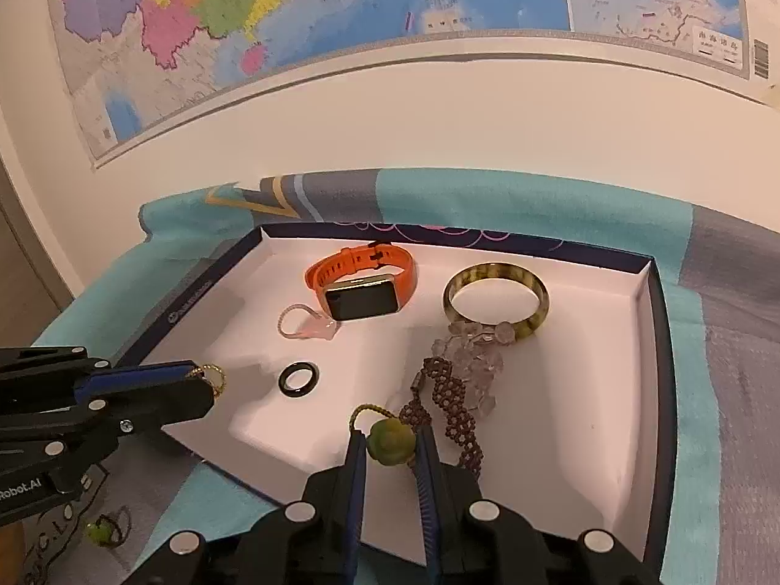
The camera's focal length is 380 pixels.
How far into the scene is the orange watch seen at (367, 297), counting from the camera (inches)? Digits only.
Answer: 8.5
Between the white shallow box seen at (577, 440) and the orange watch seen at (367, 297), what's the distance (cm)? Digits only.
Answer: 13.8
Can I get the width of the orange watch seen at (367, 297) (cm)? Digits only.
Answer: 6.2
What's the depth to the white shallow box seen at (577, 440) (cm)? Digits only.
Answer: 14.7
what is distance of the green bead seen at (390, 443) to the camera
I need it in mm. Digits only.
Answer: 123
